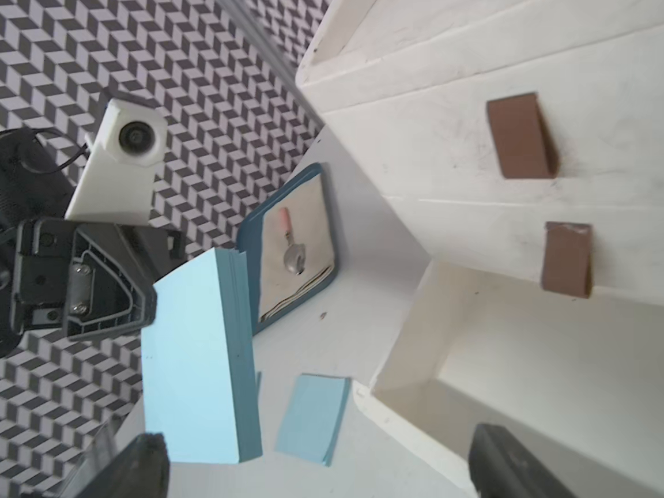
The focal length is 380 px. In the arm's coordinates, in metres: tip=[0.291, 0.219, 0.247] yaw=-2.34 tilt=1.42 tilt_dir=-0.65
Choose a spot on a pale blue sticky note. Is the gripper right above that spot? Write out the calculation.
Pale blue sticky note: pixel (313, 417)
Spot straight below the gripper: below the image
Error right in the image ≈ -0.158 m
Error up in the image ≈ 0.155 m
Image right, in the arm's axes = (cos(yaw), sin(yaw)) = (cos(-2.34), sin(-2.34)) = (-0.696, -0.718)
Image up, in the arm's axes = (-sin(yaw), cos(yaw)) = (0.718, -0.696)
Move = error right · image right + error up · image up = -0.158 · (-0.696, -0.718) + 0.155 · (0.718, -0.696) = (0.221, 0.006) m
Target = tip + move = (0.291, 0.219) + (0.221, 0.006) = (0.512, 0.225) m
Length of the move = √(0.221² + 0.006²) = 0.221 m
Lined up (within 0.02 m)? 0.221 ≥ 0.02, so no
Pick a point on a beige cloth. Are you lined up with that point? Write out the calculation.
Beige cloth: pixel (282, 285)
Spot straight below the gripper: below the image
Error right in the image ≈ -0.193 m
Error up in the image ≈ 0.336 m
Image right, in the arm's axes = (cos(yaw), sin(yaw)) = (cos(-2.34), sin(-2.34)) = (-0.696, -0.718)
Image up, in the arm's axes = (-sin(yaw), cos(yaw)) = (0.718, -0.696)
Move = error right · image right + error up · image up = -0.193 · (-0.696, -0.718) + 0.336 · (0.718, -0.696) = (0.376, -0.095) m
Target = tip + move = (0.291, 0.219) + (0.376, -0.095) = (0.667, 0.124) m
Length of the move = √(0.376² + (-0.095)²) = 0.388 m
Lined up (within 0.02 m)? 0.388 ≥ 0.02, so no
